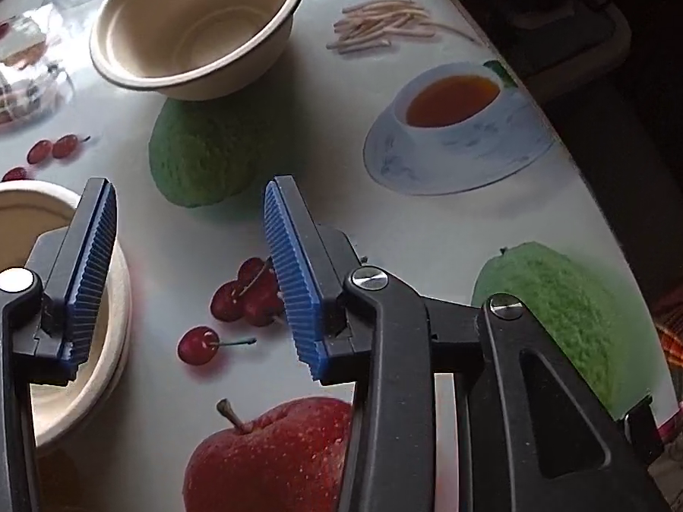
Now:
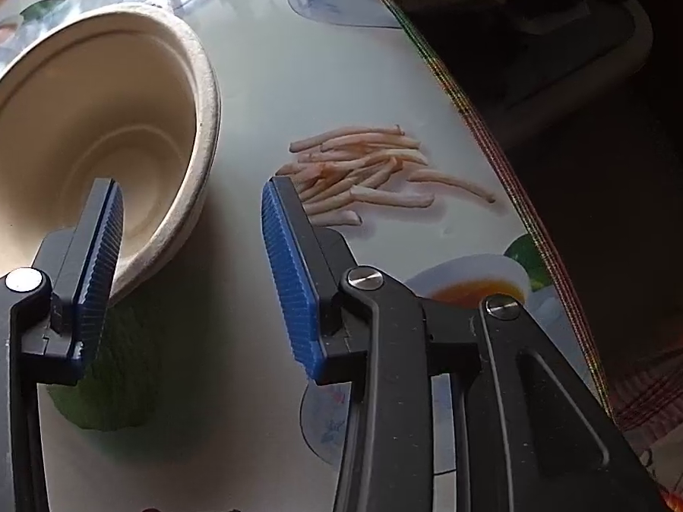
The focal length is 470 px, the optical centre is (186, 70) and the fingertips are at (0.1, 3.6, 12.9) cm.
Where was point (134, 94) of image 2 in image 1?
out of view
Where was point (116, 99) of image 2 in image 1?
out of view
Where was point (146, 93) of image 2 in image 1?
out of view
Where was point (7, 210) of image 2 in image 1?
[137, 61]
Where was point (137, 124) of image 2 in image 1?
[232, 7]
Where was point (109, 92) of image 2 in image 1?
out of view
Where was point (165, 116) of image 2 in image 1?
out of view
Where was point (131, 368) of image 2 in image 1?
[235, 154]
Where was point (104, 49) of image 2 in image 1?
out of view
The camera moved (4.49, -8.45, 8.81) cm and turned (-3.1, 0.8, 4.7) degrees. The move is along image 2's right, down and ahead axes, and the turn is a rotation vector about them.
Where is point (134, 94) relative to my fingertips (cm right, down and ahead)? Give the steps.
In image 1: out of view, so can't triangulate
Estimated depth ≈ 20.5 cm
Right of the camera = (x - centre x) × depth / focal length = (134 - 186) × 20.5 / 470 = -2.3 cm
Down from the camera = (y - centre y) × depth / focal length = (94 - 70) × 20.5 / 470 = 1.0 cm
From the fingertips = (right, down, depth) - fingertips = (-2.3, 1.0, 20.5) - (0.1, 3.6, 12.9) = (-2.4, -2.6, 7.6) cm
Between the fingers? no
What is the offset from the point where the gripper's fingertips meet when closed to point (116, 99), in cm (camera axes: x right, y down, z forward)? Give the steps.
In image 1: out of view, so can't triangulate
Estimated depth ≈ 21.0 cm
Right of the camera = (x - centre x) × depth / focal length = (116 - 186) × 21.0 / 470 = -3.1 cm
Down from the camera = (y - centre y) × depth / focal length = (99 - 70) × 21.0 / 470 = 1.3 cm
From the fingertips = (right, down, depth) - fingertips = (-3.1, 1.3, 21.0) - (0.1, 3.6, 12.9) = (-3.2, -2.3, 8.1) cm
Between the fingers? no
